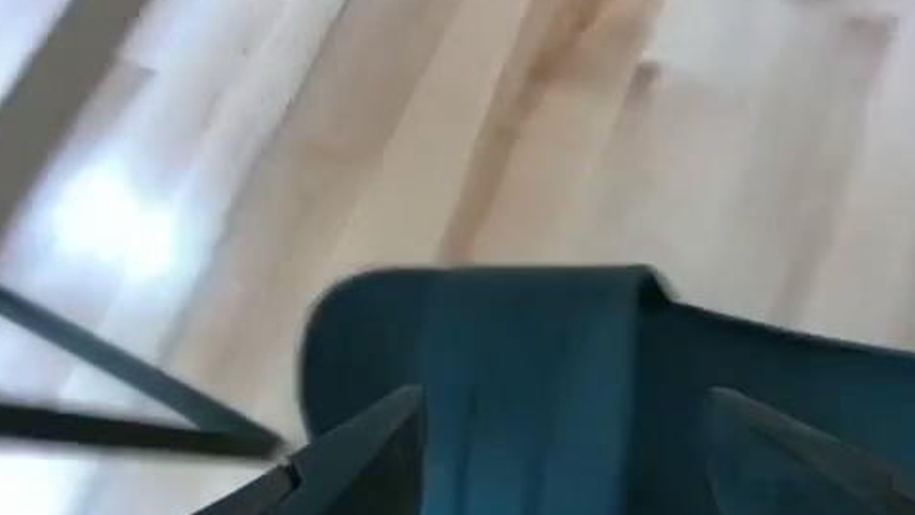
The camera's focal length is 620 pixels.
[request] What vertical jog, in the end effector's frame, puts the fingertips in line with the strap at (534,424)?
[reply] Down by 0.045 metres
[request] Project the fingertip-to-strap at (534,424) vector onto the approach axis: how long is it?
[reply] 0.072 metres
[request] Is the strap at (534,424) left or right of the gripper, and by how much?
[reply] Left by 0.003 metres
